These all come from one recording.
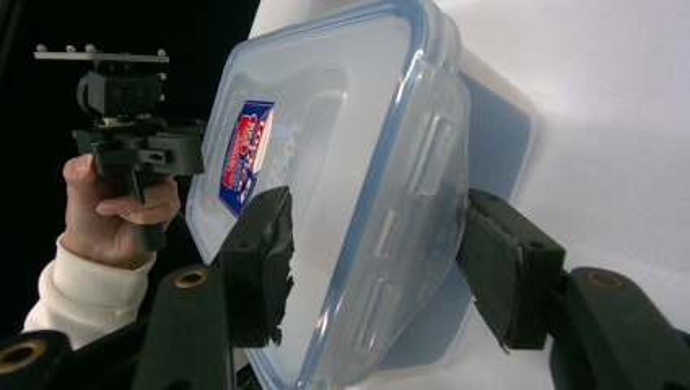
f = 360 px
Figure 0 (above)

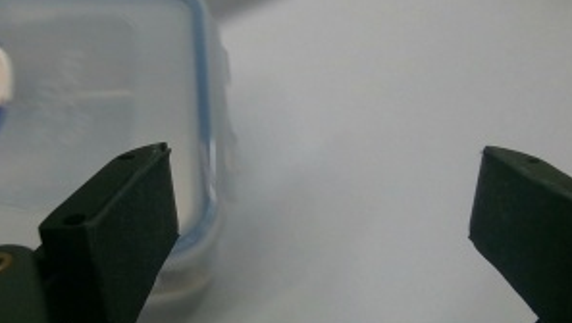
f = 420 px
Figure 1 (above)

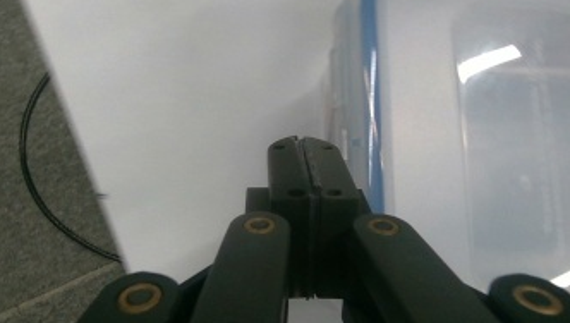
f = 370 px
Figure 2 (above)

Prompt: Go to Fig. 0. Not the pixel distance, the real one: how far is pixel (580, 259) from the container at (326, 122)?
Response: about 9.0 cm

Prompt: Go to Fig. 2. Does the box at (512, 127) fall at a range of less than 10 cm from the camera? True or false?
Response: false

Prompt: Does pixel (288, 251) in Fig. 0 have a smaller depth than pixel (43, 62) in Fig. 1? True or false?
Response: true

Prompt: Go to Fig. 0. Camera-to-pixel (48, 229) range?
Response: about 95.4 cm

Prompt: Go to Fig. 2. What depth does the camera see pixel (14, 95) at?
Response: about 81.1 cm

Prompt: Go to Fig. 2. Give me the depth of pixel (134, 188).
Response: about 14.6 cm

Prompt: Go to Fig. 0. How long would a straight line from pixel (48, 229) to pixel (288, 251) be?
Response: about 117.9 cm

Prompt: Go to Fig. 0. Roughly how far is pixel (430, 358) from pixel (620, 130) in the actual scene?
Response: about 10.2 cm

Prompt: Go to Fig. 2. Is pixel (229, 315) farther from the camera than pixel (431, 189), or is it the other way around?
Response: pixel (431, 189)

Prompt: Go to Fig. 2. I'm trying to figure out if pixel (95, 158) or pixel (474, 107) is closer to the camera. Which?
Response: pixel (95, 158)

